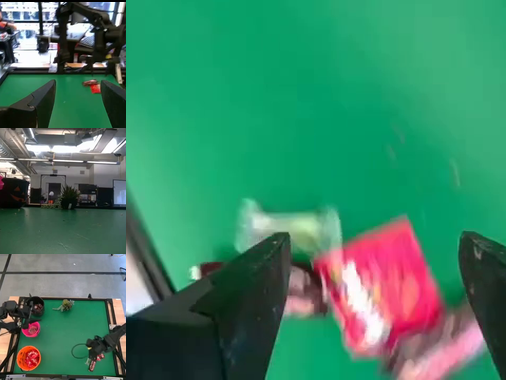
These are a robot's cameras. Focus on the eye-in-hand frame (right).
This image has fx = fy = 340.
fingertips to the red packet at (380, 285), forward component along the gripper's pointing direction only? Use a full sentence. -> Moving straight along its axis, the tool tip reaches the level of the red packet at (380, 285) after 10.5 cm.
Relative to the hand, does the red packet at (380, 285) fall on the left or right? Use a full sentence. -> With the gripper as reference, the red packet at (380, 285) sits to the right.
